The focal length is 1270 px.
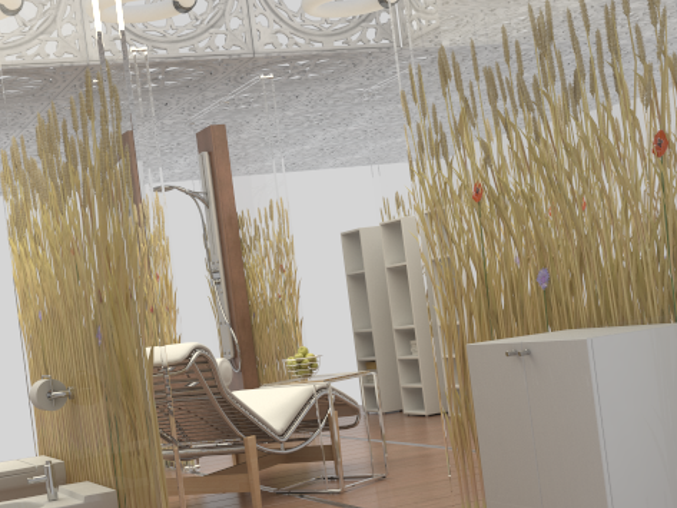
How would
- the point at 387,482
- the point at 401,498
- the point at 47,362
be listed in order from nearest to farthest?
the point at 47,362 → the point at 401,498 → the point at 387,482

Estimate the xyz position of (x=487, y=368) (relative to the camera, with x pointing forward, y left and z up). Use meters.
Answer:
(3.63, -0.42, -0.33)

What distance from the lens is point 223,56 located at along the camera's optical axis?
30.6ft

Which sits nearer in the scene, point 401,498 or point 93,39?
point 93,39

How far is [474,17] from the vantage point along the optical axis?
4206 millimetres

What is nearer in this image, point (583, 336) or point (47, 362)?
point (583, 336)

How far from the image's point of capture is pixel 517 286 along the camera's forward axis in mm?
4123

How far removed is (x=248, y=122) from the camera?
31.1 ft

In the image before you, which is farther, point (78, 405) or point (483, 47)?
point (78, 405)

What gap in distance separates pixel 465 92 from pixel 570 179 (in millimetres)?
632

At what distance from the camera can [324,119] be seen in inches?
514

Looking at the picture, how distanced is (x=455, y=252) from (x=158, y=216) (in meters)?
3.57

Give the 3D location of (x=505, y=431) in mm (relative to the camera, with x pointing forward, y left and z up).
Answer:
(3572, -468, -498)

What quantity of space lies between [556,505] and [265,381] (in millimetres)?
6403

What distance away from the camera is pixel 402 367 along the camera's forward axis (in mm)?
9638

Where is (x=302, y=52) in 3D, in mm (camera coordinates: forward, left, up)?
(9597, 273, 1508)

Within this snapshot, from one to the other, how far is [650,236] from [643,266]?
0.09 metres

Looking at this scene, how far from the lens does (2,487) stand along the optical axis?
4646mm

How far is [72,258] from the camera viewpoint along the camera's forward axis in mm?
4303

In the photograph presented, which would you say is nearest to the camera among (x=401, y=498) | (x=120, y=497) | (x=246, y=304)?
(x=120, y=497)

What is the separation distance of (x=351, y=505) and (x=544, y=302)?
1.96 metres

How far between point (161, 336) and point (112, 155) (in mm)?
553

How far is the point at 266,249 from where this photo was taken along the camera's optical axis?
9.38m
